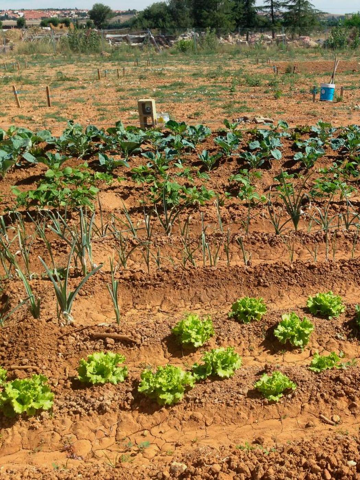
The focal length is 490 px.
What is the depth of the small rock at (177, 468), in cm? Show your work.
Opposite edges: (169, 468), (187, 468)
Actual size ≈ 10.9 cm
Apparent size = 187 − 169 = 18 px
Depth = focal length × actual size / apparent size = 490 × 10.9 / 18 = 296.7 cm
